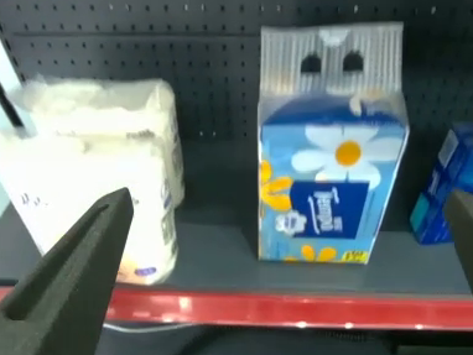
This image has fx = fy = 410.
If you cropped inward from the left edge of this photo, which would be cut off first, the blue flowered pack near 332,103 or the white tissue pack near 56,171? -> the white tissue pack
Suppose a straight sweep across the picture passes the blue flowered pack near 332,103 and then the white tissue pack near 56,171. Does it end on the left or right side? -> left
